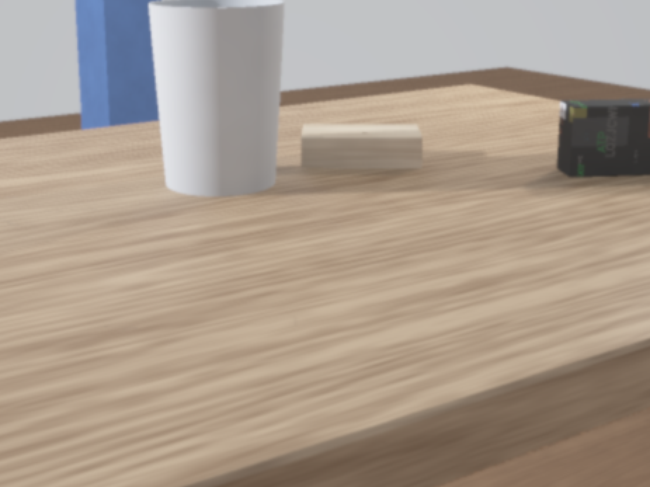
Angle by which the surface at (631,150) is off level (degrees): 90
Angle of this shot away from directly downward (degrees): 72
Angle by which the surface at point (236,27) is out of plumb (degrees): 3
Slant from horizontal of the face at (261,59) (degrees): 87
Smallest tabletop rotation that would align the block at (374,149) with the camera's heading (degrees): 89
